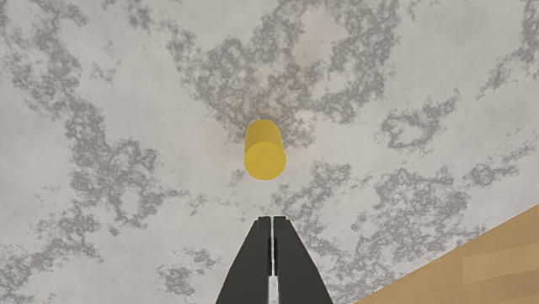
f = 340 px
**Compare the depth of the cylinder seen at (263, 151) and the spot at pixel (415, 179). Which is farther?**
spot at pixel (415, 179)

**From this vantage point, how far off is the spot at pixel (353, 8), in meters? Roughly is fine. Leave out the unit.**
0.26

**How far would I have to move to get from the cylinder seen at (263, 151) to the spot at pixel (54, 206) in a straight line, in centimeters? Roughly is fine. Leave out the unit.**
21

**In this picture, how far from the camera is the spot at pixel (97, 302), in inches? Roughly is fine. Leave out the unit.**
14

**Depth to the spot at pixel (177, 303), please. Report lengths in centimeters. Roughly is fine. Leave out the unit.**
36

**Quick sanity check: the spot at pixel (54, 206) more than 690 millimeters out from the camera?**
No

